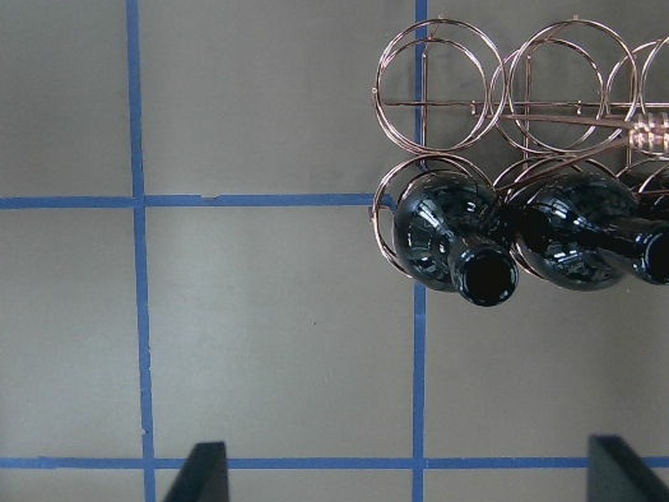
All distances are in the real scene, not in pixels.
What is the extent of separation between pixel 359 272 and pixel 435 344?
0.09 meters

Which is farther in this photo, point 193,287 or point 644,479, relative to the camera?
point 193,287

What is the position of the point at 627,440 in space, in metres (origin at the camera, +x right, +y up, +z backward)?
(0.263, -0.170, -0.526)

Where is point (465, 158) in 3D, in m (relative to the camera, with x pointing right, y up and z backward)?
(0.111, 0.079, -0.497)

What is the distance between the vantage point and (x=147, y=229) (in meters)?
0.52

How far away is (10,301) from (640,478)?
21.49 inches

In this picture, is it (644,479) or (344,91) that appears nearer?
(644,479)

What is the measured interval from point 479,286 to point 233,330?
31.6 cm

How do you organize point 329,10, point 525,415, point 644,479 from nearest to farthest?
point 644,479
point 329,10
point 525,415

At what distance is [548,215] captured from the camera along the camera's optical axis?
1.137 feet

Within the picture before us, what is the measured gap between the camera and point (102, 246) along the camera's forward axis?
528mm

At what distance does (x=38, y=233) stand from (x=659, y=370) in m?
0.56

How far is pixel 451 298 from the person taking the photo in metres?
0.52

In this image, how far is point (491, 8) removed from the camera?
48.1cm

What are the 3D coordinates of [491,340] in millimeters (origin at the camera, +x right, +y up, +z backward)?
(138, -79, -519)

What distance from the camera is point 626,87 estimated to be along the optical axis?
484 millimetres

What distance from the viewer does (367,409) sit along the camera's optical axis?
534 mm

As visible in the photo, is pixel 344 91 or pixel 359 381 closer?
pixel 344 91

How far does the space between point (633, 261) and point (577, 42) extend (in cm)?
28.8

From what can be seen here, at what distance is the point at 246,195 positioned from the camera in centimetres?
51.3

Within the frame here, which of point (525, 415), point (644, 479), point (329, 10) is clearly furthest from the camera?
point (525, 415)

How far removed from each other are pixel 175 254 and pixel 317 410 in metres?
0.19

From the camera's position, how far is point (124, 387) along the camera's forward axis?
0.54 metres
